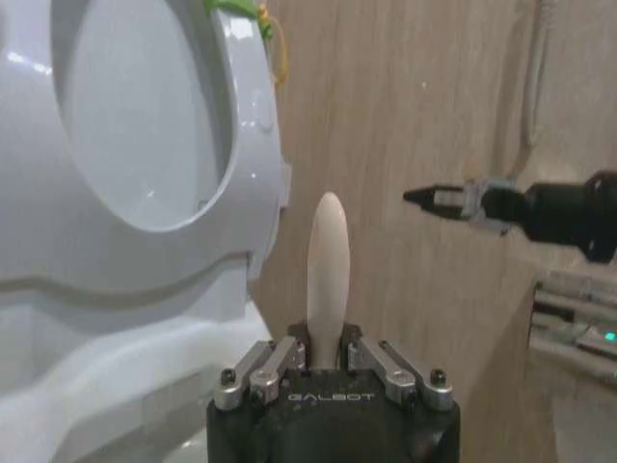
Of the point at 490,429 and the point at 202,367, which lies nearer to the camera?

The point at 202,367

From the camera's viewpoint, is the point at 507,300 closer in than the point at 184,278?

No

Distance from camera: which is greater, the point at 429,277 or the point at 98,93?

The point at 429,277

Distance, the point at 429,277 to the point at 507,300?

~14.9cm

Find the depth of the point at 31,397.

~30.4cm

Distance, the point at 490,429 to the point at 184,278?

~62.6cm

